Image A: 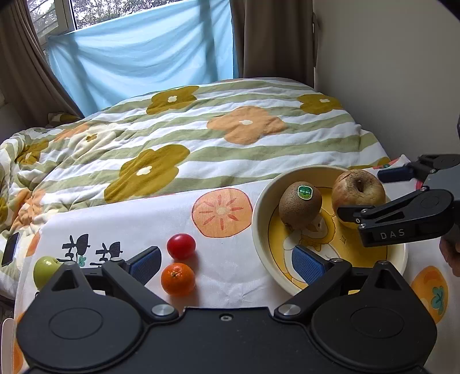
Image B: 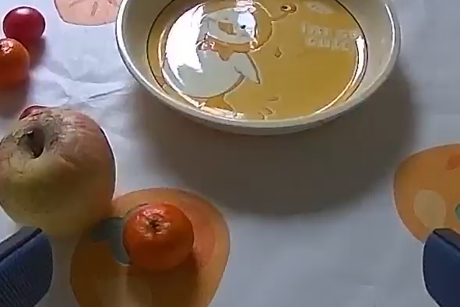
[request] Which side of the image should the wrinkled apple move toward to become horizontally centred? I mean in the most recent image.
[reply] right
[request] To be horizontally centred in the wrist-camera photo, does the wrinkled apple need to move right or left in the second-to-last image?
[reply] left
